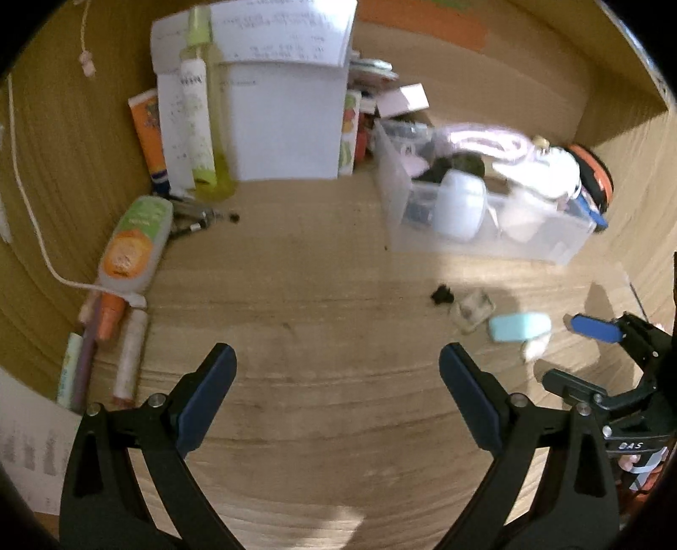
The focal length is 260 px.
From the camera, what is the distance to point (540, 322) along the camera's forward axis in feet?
0.571

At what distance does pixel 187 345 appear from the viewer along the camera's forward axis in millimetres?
153

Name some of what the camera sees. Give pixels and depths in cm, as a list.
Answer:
- wooden back wall [508,85]: 29.6 cm
- table [322,296]: 19.1 cm

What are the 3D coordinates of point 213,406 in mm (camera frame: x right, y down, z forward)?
(-45, 48, 77)

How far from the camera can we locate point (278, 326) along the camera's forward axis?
0.565 feet

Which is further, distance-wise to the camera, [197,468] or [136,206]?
[136,206]

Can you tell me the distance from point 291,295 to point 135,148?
237mm

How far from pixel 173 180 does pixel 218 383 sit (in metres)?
0.271

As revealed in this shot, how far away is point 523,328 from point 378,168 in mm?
231

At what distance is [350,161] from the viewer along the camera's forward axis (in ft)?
0.991

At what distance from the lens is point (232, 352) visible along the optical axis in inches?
3.94

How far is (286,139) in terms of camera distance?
260mm

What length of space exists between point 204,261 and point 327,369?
0.137 meters

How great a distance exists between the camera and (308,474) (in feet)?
0.365

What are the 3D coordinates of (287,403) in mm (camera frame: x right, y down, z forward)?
(-30, 77, 139)

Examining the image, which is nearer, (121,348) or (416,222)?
(121,348)

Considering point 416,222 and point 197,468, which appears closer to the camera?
point 197,468

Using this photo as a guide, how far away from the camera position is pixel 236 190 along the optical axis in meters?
0.275
